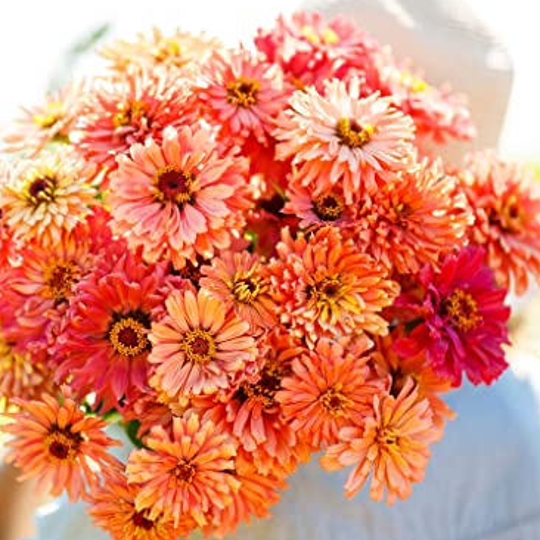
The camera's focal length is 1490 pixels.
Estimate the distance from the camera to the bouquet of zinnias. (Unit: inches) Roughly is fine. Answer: Roughly 36 in from the viewpoint.
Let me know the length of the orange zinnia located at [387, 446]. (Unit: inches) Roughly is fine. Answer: About 3 in, I think.
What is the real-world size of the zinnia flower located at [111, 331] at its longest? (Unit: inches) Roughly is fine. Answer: I'd guess 4 in.
